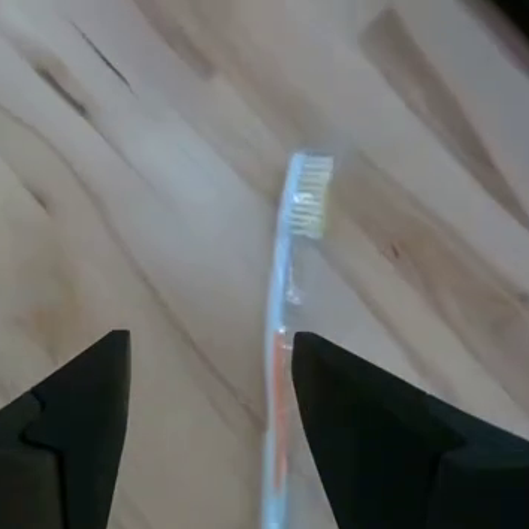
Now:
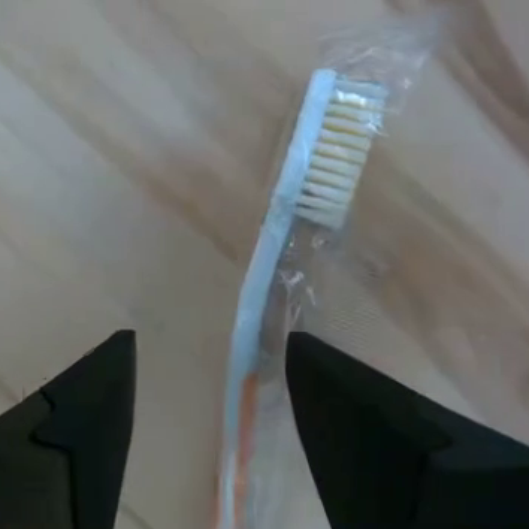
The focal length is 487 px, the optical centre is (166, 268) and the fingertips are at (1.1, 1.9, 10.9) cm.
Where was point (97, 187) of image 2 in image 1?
[234, 194]
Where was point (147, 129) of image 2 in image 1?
[262, 162]
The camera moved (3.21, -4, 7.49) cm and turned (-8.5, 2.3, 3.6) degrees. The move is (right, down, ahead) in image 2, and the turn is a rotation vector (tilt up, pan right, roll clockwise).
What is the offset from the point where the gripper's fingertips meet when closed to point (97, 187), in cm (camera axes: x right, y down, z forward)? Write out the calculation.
Match in image 1: (234, 194)
Lens distortion: small
Corrected for the turn = (234, 194) rotated by (8.5, -2.3, -3.6) degrees = (209, 115)
Disparity in x = 209 - 97 = 112 px
Pixels from centre = 209 - 166 = 43 px
Depth = (focal length * move right - pixels from centre * move ahead) / disparity = (487 * 3.21 - 43 * 7.49) / 112 = (1563.27 - 322.07) / 112 = 1241.2 / 112 = 11.1 cm
Right of the camera = (x - centre x) * depth / focal length = (97 - 166) * 11.1 / 487 = -1.6 cm
Down from the camera = (y - centre y) * depth / focal length = (187 - 268) * 11.1 / 487 = -1.8 cm
From the fingertips = (right, down, depth) - fingertips = (-1.6, -1.8, 11.1) - (1.1, 1.9, 10.9) = (-2.7, -3.7, 0.2) cm
Between the fingers? no
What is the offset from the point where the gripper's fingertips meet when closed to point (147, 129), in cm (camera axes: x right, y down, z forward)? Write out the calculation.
Match in image 1: (262, 162)
Lens distortion: small
Corrected for the turn = (262, 162) rotated by (8.5, -2.3, -3.6) degrees = (236, 79)
Disparity in x = 236 - 147 = 89 px
Pixels from centre = 236 - 166 = 70 px
Depth = (focal length * move right - pixels from centre * move ahead) / disparity = (487 * 3.21 - 70 * 7.49) / 89 = (1563.27 - 524.3) / 89 = 1038.97 / 89 = 11.7 cm
Right of the camera = (x - centre x) * depth / focal length = (147 - 166) * 11.7 / 487 = -0.5 cm
Down from the camera = (y - centre y) * depth / focal length = (129 - 268) * 11.7 / 487 = -3.3 cm
From the fingertips = (right, down, depth) - fingertips = (-0.5, -3.3, 11.7) - (1.1, 1.9, 10.9) = (-1.6, -5.2, 0.8) cm
Between the fingers? no
